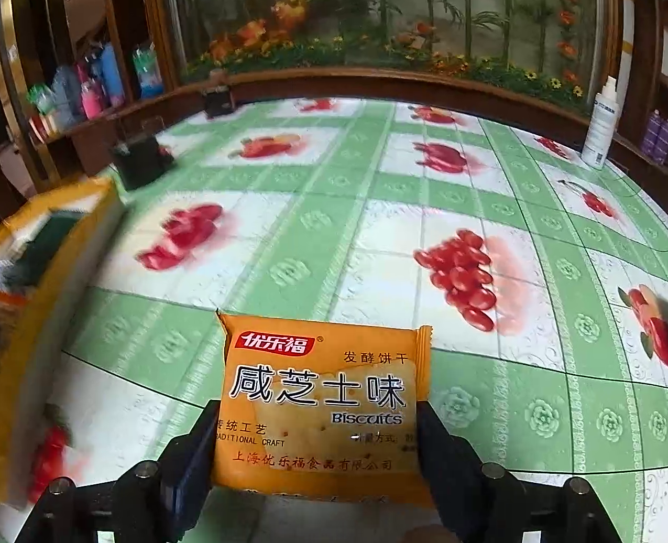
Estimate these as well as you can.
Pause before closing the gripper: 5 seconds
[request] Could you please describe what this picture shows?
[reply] A black gripper is at an orange packet of biscuits on a covered table, with a white bottle, some dark objects and a yellow-edged container around it.
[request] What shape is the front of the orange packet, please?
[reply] Roughly rectangular
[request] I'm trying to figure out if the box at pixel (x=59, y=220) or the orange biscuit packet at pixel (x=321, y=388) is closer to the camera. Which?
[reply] orange biscuit packet
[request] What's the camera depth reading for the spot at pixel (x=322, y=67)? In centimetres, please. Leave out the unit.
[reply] 106.5
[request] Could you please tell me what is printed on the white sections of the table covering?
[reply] The white sections are printed with pictures of red fruit.
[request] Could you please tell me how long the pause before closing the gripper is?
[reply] 5 seconds
